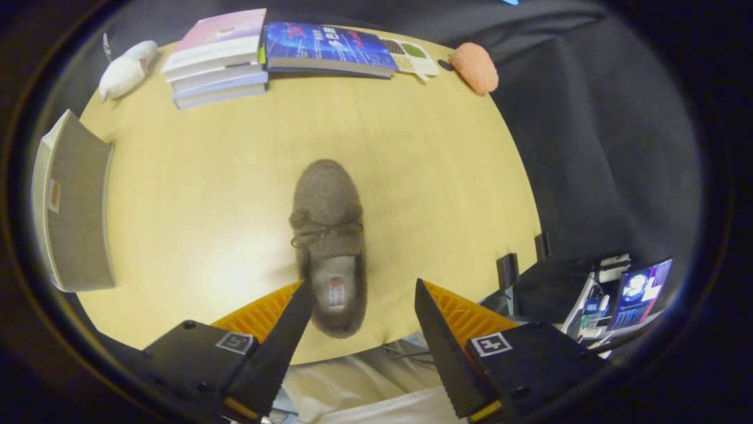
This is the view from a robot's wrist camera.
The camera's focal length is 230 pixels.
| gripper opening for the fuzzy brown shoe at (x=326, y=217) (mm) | 71 |
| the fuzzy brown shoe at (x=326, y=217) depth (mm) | 232 |
